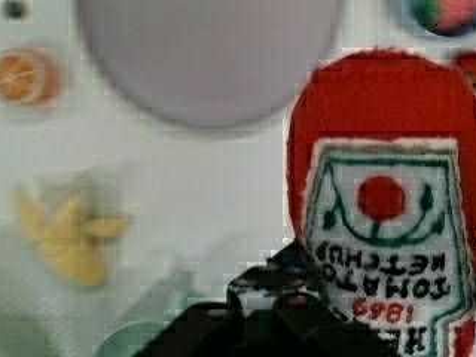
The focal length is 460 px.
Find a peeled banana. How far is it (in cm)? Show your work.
Pixel: (66, 235)
Edges: (47, 264), (80, 196)
Span in pixels = √((80 - 47)² + (264 - 196)²) = 76 px
Real span ≈ 7.6 cm
Distance = focal length · real span / span in pixels = 460 · 7.6 / 76 = 46.0 cm
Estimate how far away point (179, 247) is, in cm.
46.1
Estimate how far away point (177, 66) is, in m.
0.47
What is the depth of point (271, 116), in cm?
46.4
